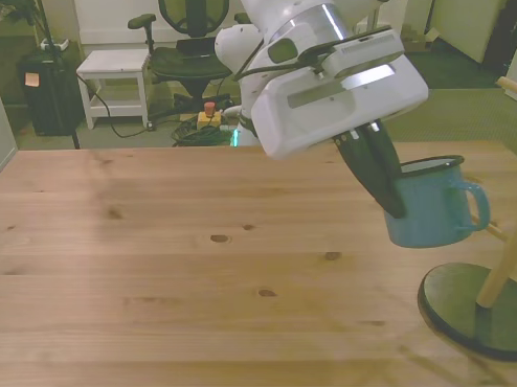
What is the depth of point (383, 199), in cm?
42.1
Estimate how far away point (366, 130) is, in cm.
42.8
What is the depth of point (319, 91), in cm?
42.5
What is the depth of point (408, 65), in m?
0.457
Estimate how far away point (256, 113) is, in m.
0.422
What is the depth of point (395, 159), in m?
0.424
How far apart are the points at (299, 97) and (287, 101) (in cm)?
1.5
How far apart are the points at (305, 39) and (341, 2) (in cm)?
11.2
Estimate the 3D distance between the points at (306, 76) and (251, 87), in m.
0.056
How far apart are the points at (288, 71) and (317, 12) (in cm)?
7.2
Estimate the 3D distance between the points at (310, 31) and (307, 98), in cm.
6.7
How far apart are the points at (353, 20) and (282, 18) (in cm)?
12.4
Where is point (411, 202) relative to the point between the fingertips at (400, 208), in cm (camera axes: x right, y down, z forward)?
0.8, -0.7, -0.8
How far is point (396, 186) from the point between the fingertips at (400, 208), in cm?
2.3
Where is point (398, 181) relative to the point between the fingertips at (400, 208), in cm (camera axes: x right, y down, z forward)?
-0.4, -2.8, -0.4
